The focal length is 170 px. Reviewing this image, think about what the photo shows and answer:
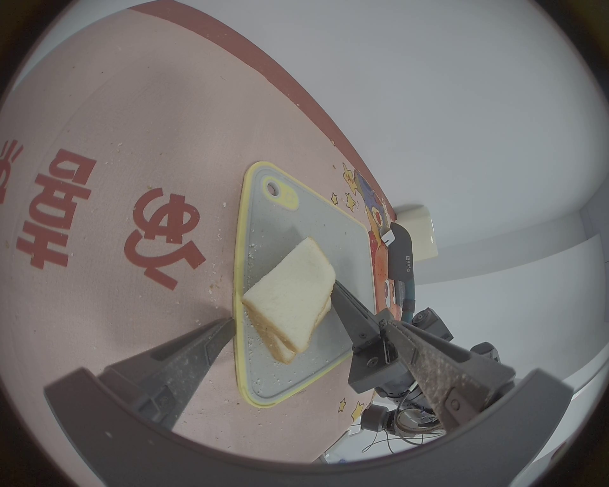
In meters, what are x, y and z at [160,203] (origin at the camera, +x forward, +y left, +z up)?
(0.073, 0.080, 0.022)

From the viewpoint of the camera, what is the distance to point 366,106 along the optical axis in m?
0.286

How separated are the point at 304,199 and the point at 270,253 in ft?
0.251

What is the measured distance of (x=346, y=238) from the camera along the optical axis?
9.08 inches

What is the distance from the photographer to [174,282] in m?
0.073

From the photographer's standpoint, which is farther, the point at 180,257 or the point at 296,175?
the point at 296,175

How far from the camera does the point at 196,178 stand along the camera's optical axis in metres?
0.092

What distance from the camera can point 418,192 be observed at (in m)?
0.568

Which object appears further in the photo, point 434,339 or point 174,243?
point 174,243

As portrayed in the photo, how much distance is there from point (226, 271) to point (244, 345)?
5.0cm

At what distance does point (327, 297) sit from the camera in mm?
126

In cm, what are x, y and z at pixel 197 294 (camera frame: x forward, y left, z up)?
(8.1, 5.9, -2.9)

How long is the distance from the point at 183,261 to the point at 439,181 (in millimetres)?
745

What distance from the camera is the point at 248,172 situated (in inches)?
4.81

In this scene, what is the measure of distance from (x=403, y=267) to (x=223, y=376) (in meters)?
0.416

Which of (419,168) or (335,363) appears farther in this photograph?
(419,168)

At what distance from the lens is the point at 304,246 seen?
130 mm

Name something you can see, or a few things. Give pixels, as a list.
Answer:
- tablecloth (115, 305)
